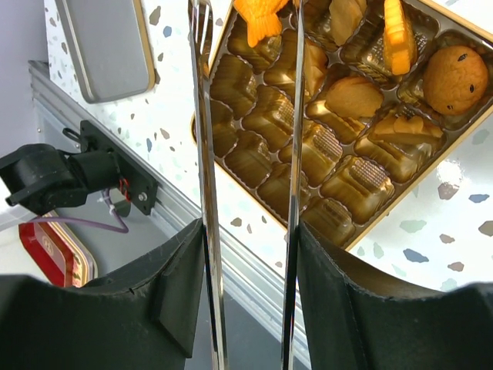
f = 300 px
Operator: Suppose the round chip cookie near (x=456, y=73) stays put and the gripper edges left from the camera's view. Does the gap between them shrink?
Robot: No.
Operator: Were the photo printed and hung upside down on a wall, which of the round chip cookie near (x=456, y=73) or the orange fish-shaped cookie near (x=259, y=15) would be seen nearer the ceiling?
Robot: The round chip cookie.
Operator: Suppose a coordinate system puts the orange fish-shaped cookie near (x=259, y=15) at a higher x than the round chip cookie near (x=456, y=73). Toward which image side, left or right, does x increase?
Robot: Left.
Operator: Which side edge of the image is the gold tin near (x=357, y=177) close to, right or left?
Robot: Right.
